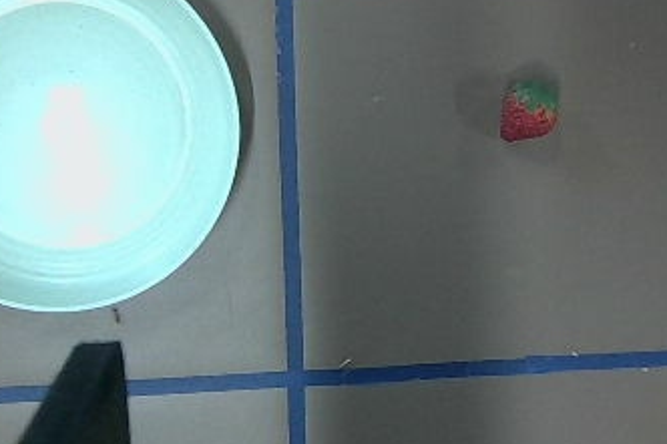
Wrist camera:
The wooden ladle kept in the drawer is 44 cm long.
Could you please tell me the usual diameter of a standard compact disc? 12 cm
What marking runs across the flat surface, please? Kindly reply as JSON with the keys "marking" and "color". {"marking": "crossing straight lines", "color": "blue"}
Distance from the end of the fingers to the plate at (x=53, y=127), please. 39.4cm
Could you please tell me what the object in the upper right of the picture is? A red strawberry with a green top
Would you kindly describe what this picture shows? A pale turquoise plate and a strawberry sit on a grey surface marked with blue lines, with a dark gripper finger visible at the lower left.
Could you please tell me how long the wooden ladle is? The wooden ladle is 44 cm long.
